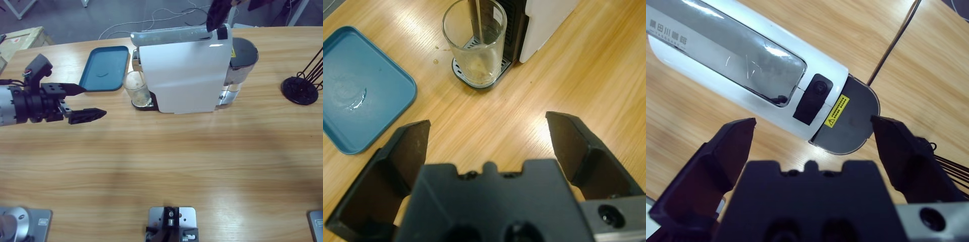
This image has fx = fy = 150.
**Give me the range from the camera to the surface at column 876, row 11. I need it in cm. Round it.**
33 centimetres

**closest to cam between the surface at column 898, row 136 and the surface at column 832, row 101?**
The surface at column 898, row 136

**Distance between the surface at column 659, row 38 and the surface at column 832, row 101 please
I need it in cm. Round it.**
17 centimetres

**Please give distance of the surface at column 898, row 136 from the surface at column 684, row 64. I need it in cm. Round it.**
20 centimetres

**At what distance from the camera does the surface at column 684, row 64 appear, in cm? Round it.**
14 centimetres

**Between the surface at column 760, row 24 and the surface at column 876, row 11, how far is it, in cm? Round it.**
32 centimetres

